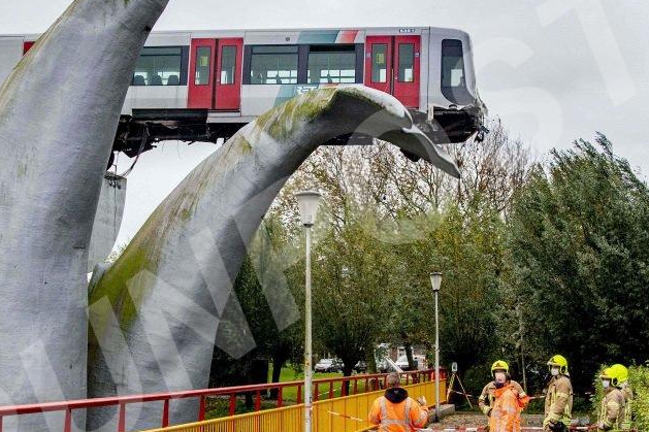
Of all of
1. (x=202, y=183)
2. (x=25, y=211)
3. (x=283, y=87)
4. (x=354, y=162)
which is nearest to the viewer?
(x=25, y=211)

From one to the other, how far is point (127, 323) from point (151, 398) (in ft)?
10.6

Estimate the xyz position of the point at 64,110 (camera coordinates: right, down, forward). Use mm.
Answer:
(-3176, -1294, 13634)

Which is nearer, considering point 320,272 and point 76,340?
point 76,340

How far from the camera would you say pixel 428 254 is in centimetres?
3671

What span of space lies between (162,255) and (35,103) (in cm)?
307

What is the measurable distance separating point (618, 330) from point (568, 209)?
378cm

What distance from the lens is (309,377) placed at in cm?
1574

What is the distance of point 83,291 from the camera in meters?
14.2

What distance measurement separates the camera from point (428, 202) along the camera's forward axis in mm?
42335

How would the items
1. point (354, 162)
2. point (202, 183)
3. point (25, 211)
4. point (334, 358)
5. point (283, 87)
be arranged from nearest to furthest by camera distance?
point (25, 211) < point (202, 183) < point (283, 87) < point (334, 358) < point (354, 162)

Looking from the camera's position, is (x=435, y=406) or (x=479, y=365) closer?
(x=435, y=406)

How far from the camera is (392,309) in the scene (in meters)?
33.6

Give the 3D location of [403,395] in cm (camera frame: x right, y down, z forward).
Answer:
(87, 194, 1193)

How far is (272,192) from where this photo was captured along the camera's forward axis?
1645 centimetres

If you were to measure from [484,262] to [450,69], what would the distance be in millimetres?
10359

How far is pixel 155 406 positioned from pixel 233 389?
151cm

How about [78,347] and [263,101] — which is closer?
[78,347]

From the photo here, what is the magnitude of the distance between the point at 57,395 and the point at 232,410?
211cm

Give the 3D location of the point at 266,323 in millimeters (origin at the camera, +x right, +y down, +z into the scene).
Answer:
(-1555, 2909, 30102)

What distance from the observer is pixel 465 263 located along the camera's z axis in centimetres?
3614

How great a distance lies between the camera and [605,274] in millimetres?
29458

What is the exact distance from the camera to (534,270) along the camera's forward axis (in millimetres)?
31074
